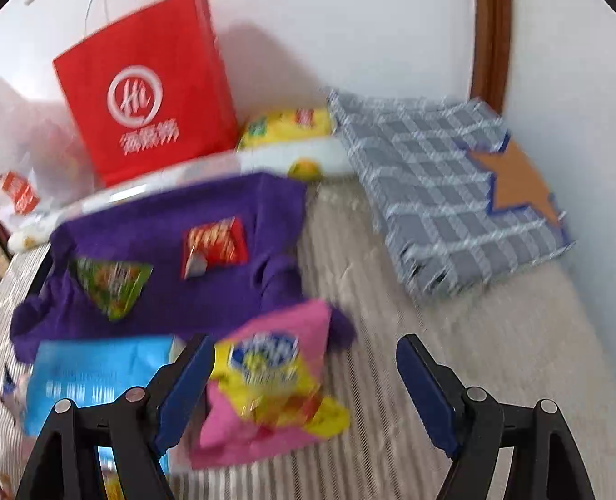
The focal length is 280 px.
[request] What distance separates the spot at (346, 426) from the camera? Roughly is fine.
[reply] Somewhere near 16 cm.
[request] What's the camera's distance to the spot at (353, 171)? Roughly is fine.
[reply] Its depth is about 33 cm.
[request] what is distance of the spot at (489, 76) to the camera
Roughly is fine.
[reply] Maybe 37 cm.
[request] Do you think the spot at (146, 228) or the spot at (454, 213) is closer to the camera?
[reply] It looks like the spot at (454, 213) is nearer.
